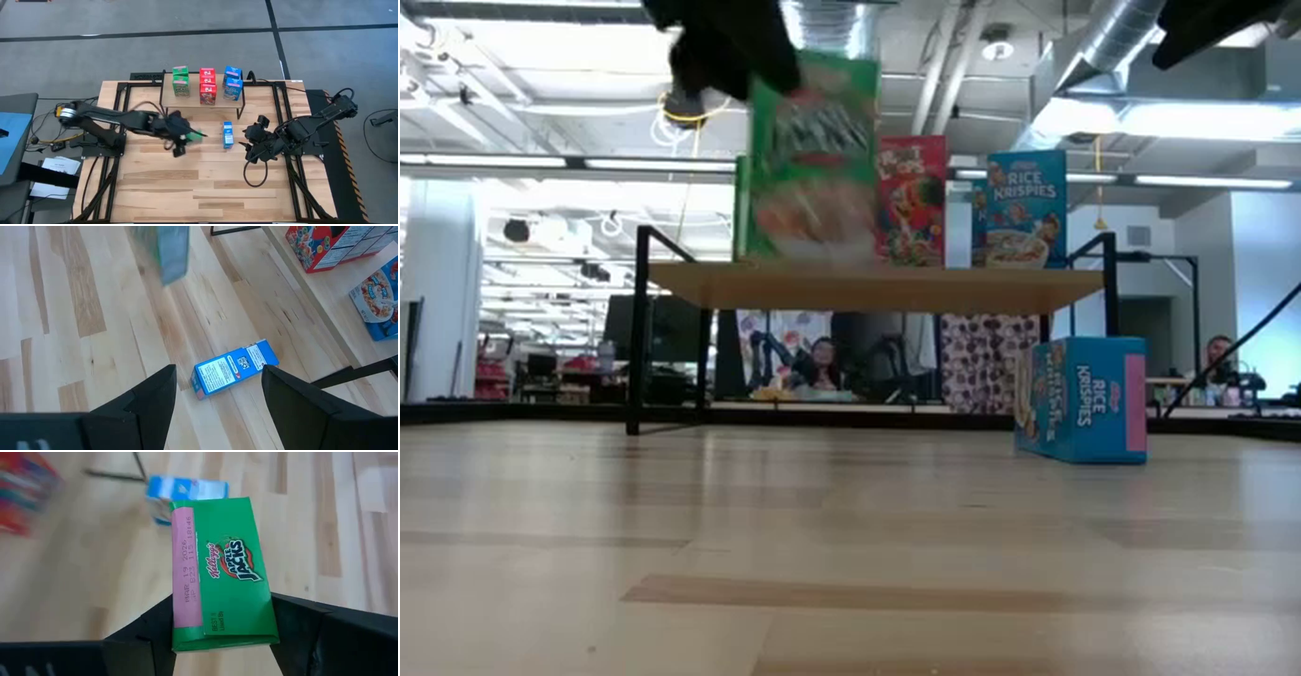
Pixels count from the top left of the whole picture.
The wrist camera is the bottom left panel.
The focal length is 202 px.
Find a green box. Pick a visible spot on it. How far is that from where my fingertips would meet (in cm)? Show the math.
Where the fingertips would meet: pixel (219, 601), depth: about 11.0 cm
Green box: pixel (221, 576), depth: about 8.8 cm
Forward = object depth - fingertip depth = 8.8 - 11.0 = -2.2 cm
Right of the fingertips: about -0.1 cm
Down from the fingertips: about -1.4 cm
Distance = sqrt(forward^2 + right^2 + down^2) = sqrt((-2.2)^2 + (-0.1)^2 + (-1.4)^2) = 2.6 cm
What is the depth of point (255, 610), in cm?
8.3
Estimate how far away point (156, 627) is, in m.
0.07
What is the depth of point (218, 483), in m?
0.30
